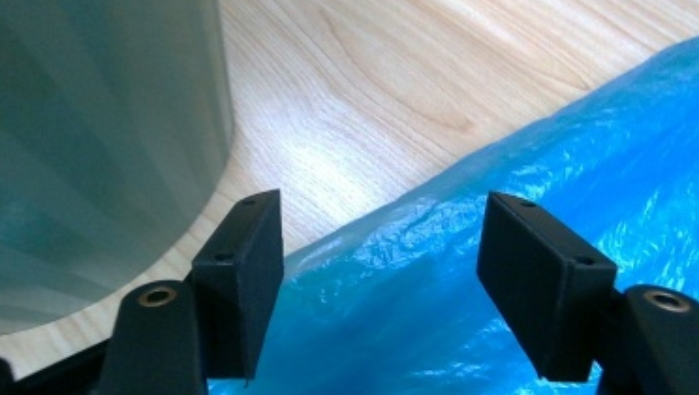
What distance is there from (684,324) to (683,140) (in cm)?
12.2

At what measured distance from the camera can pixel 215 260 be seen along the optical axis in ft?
0.22

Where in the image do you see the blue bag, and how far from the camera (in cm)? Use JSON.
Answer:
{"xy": [525, 168], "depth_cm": 14.5}

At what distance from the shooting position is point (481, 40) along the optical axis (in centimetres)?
20.7

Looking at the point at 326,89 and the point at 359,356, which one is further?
the point at 326,89

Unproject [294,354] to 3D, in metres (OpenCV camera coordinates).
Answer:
(-0.017, 0.049, 0.127)

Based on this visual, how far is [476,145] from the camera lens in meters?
0.18

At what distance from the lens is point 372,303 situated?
5.20 inches

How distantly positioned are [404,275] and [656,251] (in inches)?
3.67

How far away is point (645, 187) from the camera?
0.493 ft

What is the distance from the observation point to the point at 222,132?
0.501ft

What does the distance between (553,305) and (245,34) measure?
0.18 m

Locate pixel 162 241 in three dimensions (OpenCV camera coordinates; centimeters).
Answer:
(-6.6, 1.6, 14.2)

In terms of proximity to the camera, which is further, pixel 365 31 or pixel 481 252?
pixel 365 31

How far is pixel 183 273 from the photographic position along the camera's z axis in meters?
0.15

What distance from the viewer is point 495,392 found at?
129mm

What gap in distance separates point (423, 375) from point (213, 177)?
0.10 meters

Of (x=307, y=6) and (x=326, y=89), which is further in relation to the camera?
(x=307, y=6)
